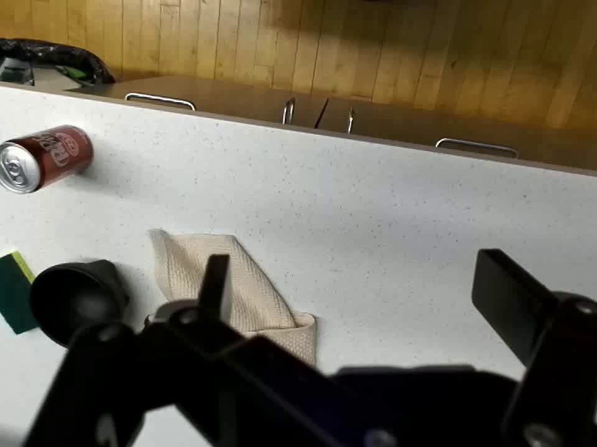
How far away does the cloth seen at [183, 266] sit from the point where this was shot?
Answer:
about 21.7 in
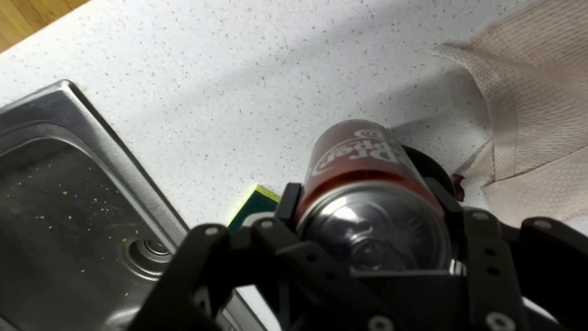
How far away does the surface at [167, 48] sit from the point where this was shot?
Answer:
about 11.7 in
